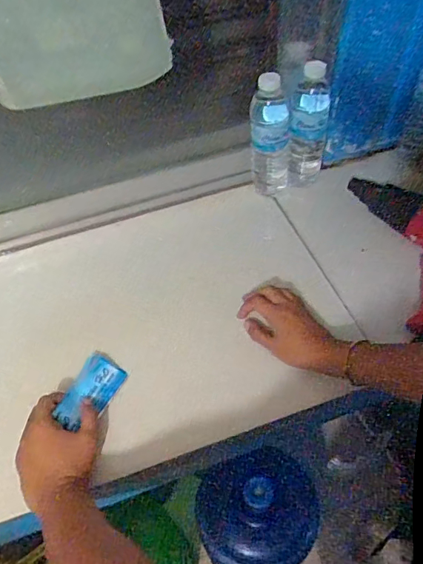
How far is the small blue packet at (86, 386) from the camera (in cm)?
57.4
